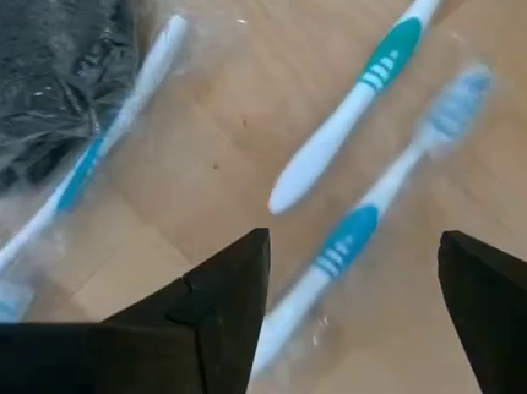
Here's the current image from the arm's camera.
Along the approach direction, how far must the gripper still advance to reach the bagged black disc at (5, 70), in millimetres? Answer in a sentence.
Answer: The approach depth from the fingertips to the bagged black disc at (5, 70) is about 36 millimetres.
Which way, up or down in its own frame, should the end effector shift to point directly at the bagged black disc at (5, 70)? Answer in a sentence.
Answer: In gripper coordinates, the vertical direction toward the bagged black disc at (5, 70) is up.
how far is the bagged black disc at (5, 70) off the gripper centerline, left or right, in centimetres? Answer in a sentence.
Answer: The off-center distance of the bagged black disc at (5, 70) from the gripper centerline is 11.1 centimetres to the left.
